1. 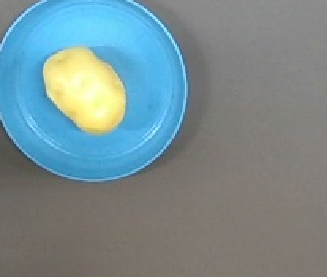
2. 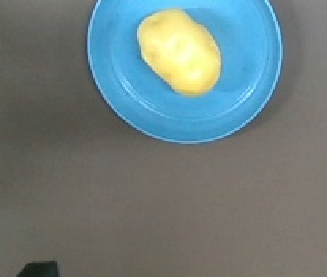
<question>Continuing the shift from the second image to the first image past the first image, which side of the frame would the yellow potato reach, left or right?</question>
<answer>Left</answer>
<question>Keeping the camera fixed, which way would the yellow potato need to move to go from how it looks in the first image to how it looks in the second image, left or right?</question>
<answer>Right</answer>
